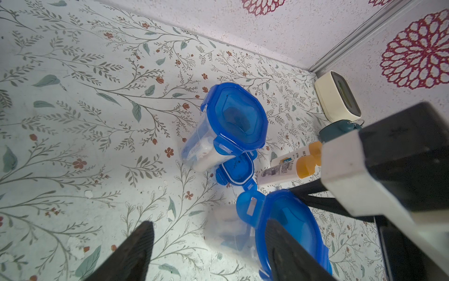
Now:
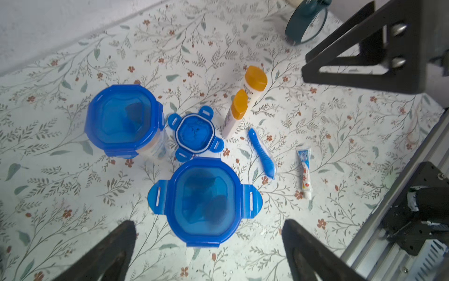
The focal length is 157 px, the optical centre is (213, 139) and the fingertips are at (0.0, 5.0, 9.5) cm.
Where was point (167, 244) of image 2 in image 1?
[169, 267]
